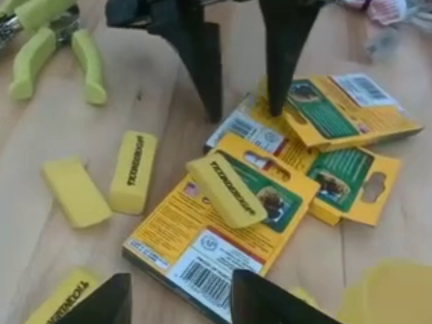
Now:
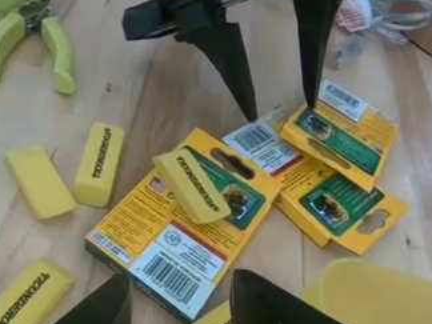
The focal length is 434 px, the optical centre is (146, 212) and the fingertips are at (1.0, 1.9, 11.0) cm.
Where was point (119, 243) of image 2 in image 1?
[156, 250]
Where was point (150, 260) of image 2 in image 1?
[187, 266]
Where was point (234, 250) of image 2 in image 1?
[272, 253]
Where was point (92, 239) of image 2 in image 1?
[129, 246]
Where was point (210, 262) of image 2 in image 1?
[247, 266]
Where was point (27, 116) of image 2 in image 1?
[61, 128]
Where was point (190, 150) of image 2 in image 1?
[222, 154]
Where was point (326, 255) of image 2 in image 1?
[367, 256]
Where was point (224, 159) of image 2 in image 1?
[258, 162]
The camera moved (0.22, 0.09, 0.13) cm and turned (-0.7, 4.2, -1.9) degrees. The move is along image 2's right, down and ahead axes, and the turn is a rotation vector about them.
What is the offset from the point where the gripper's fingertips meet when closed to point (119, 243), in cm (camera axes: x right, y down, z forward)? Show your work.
Match in image 1: (156, 250)
Lens distortion: small
Corrected for the turn = (156, 250) rotated by (0.7, -4.2, 1.9) degrees = (123, 244)
Disparity in x = 123 - 119 = 4 px, too small to triangulate
Estimated depth ≈ 23.4 cm
Right of the camera = (x - centre x) × depth / focal length = (119 - 146) × 23.4 / 434 = -1.5 cm
Down from the camera = (y - centre y) × depth / focal length = (243 - 212) × 23.4 / 434 = 1.7 cm
Offset = (right, down, depth) - fingertips = (-1.5, 1.7, 23.4) - (1.0, 1.9, 11.0) = (-2.5, -0.2, 12.4) cm
Would closing now pinch that exact spot? no
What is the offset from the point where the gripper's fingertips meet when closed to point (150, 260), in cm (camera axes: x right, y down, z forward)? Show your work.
Match in image 1: (187, 266)
Lens distortion: small
Corrected for the turn = (187, 266) rotated by (0.7, -4.2, 1.9) degrees = (153, 261)
Disparity in x = 153 - 150 = 3 px, too small to triangulate
Estimated depth ≈ 23.1 cm
Right of the camera = (x - centre x) × depth / focal length = (150 - 146) × 23.1 / 434 = 0.2 cm
Down from the camera = (y - centre y) × depth / focal length = (260 - 212) × 23.1 / 434 = 2.6 cm
Offset = (right, down, depth) - fingertips = (0.2, 2.6, 23.1) - (1.0, 1.9, 11.0) = (-0.8, 0.7, 12.1) cm
Would closing now pinch that exact spot? no
